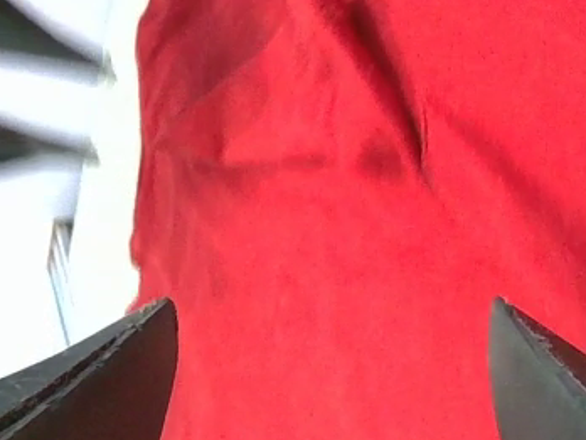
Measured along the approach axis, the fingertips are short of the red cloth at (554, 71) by 6.3 centimetres.
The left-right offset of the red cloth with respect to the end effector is 5.8 centimetres to the right.
